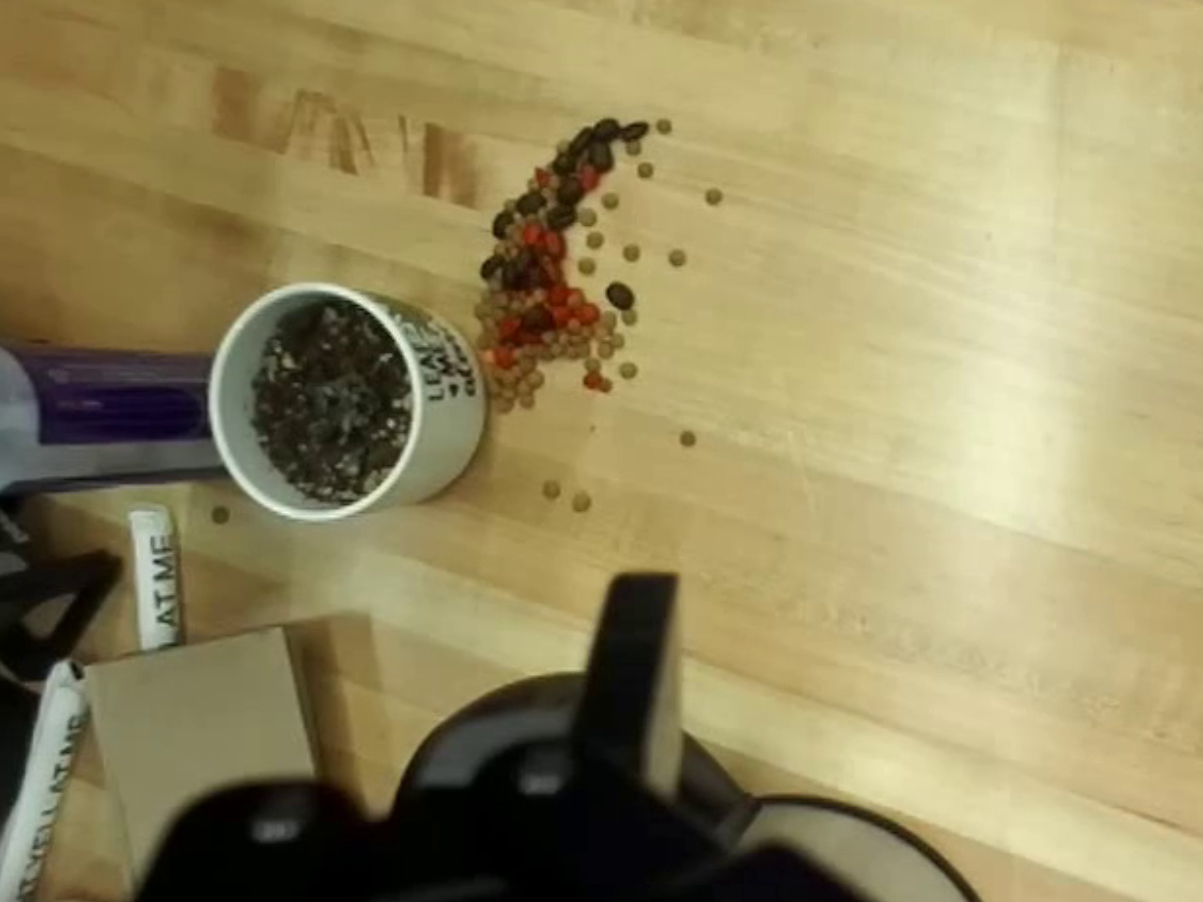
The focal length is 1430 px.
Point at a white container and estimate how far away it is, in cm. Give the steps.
Location: (446, 381)
Edge pixels: (209, 402), (485, 402)
Span in pixels = 485 - 209 = 276 px
True span: about 9.3 cm
Distance = focal length * true span / span in pixels = 1430 * 9.3 / 276 = 48.2 cm
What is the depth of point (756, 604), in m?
0.509
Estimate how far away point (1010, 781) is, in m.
0.490
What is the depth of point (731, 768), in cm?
51.4
